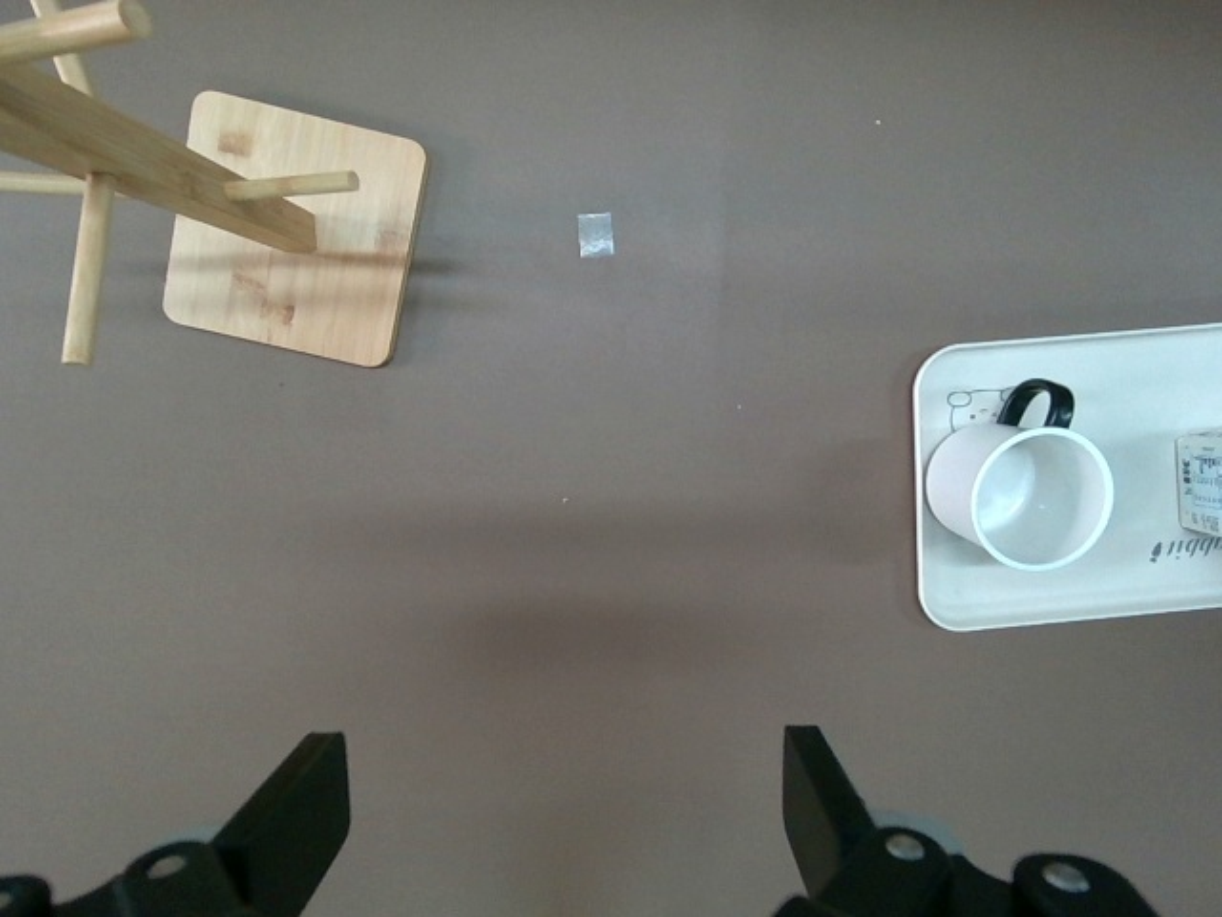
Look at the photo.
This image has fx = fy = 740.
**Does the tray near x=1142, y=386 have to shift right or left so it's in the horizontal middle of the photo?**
Left

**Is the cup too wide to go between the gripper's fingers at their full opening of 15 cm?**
No

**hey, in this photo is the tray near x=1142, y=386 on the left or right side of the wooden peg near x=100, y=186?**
Right

